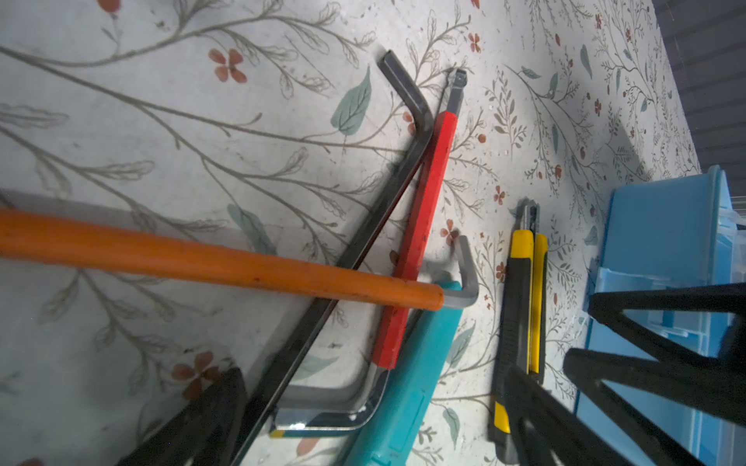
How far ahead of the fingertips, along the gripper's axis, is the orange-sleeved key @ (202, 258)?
6 millimeters
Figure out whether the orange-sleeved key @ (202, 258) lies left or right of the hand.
left
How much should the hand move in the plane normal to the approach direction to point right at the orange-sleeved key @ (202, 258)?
left: 50 millimeters and up: 46 millimeters
